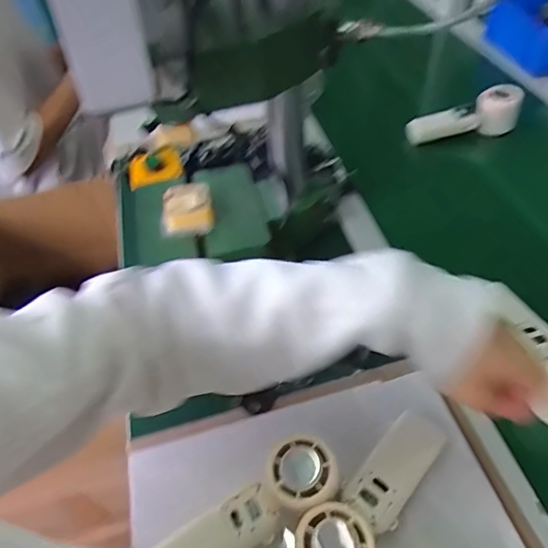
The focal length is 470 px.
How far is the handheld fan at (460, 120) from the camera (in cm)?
74.7
